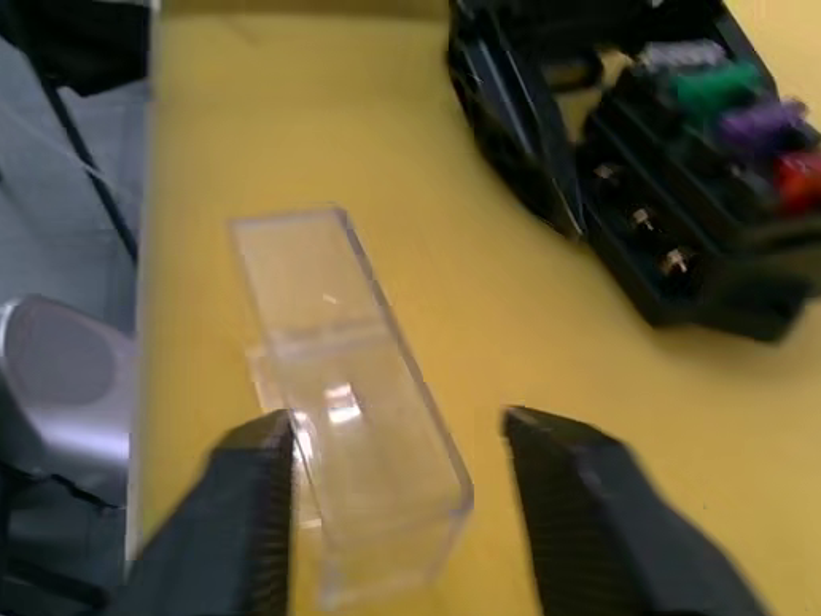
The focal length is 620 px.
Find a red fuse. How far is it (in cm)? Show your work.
Pixel: (812, 179)
Edges: (815, 153), (818, 206)
Span in pixels = √((818 − 815)² + (206 − 153)²) = 53 px
Real span ≈ 1.1 cm
Depth = focal length × real span / span in pixels = 620 × 1.1 / 53 = 12.9 cm
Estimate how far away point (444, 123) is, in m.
0.200
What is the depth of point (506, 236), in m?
0.170
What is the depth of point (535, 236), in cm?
17.0
